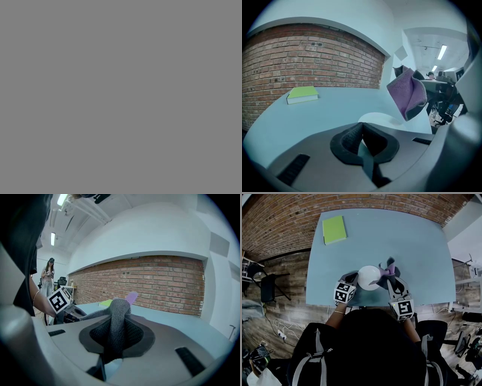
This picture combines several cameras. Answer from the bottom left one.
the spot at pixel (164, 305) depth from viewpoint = 53.4 cm
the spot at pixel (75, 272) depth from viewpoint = 235.3 cm
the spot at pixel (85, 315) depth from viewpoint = 23.0 cm
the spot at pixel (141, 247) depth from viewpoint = 59.8 cm
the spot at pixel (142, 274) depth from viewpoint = 71.1 cm
